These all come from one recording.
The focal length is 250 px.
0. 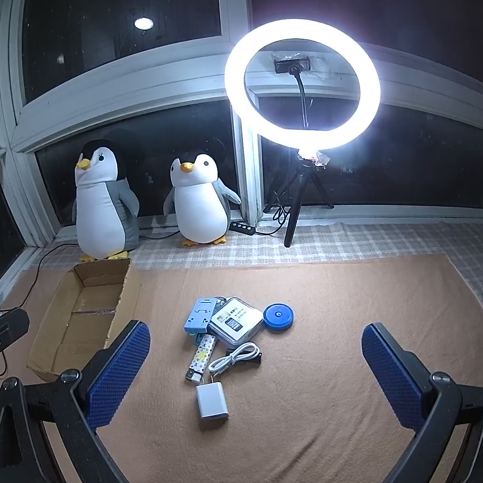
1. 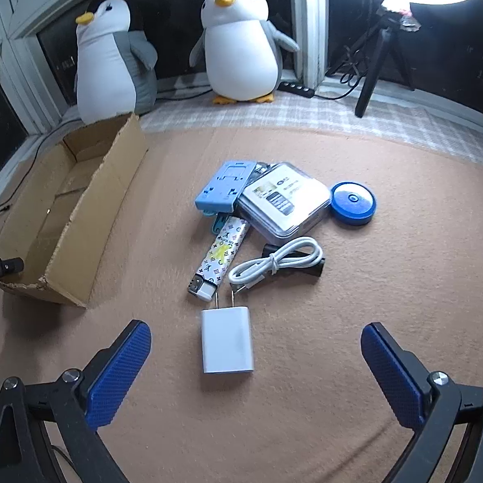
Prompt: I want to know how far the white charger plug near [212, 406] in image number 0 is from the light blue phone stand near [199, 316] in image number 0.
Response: 14.7 cm.

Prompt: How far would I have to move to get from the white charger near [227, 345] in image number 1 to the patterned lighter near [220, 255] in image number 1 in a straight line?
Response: 8.0 cm.

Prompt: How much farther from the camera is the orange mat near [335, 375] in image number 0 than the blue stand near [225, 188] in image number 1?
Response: 8.9 cm.

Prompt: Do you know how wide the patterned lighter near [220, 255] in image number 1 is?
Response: 2.3 cm.

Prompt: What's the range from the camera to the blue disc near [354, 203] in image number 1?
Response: 22.8 cm.

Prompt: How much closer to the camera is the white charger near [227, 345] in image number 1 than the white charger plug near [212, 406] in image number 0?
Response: 10.6 cm.

